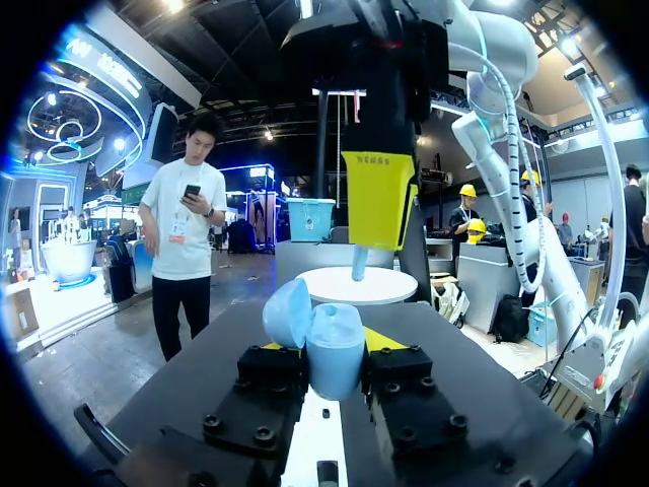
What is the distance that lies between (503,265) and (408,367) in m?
2.081

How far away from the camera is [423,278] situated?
3.291 ft

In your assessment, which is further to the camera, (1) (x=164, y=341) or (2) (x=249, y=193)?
(2) (x=249, y=193)

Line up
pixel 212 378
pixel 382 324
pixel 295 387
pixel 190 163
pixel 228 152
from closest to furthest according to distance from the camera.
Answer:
pixel 295 387, pixel 212 378, pixel 382 324, pixel 190 163, pixel 228 152

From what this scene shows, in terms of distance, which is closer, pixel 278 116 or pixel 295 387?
pixel 295 387

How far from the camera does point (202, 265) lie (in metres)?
0.891

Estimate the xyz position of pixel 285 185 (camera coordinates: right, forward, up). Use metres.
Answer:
(-1.398, 5.843, 1.813)

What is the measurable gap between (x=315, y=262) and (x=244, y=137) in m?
5.492

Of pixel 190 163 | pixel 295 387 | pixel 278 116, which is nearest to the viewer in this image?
pixel 295 387

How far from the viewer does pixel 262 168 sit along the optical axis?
5800 millimetres

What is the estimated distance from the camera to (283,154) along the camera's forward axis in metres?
5.626

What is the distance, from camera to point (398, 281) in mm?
1104

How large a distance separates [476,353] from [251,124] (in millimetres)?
6134

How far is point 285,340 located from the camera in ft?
0.278

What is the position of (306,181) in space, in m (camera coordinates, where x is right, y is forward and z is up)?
(-0.761, 5.696, 1.864)

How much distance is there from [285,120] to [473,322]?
5.603 m

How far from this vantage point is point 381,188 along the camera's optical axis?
7.2 centimetres

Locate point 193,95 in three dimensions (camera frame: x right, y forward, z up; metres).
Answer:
(-2.626, 2.545, 2.839)

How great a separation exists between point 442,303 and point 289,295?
1.441 meters

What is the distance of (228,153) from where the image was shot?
5613 millimetres

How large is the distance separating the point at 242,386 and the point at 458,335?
1.808 ft

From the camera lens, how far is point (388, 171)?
2.68 inches
